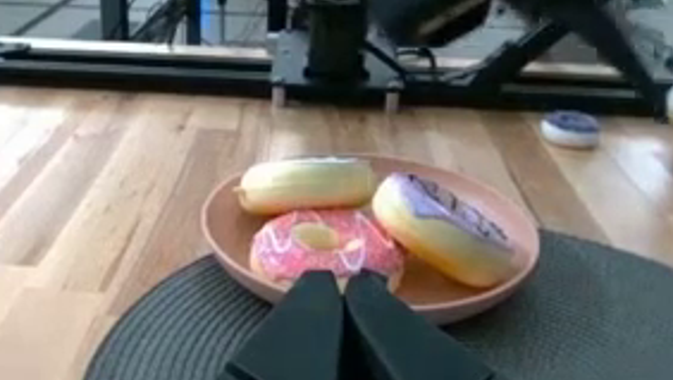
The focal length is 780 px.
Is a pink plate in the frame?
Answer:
yes
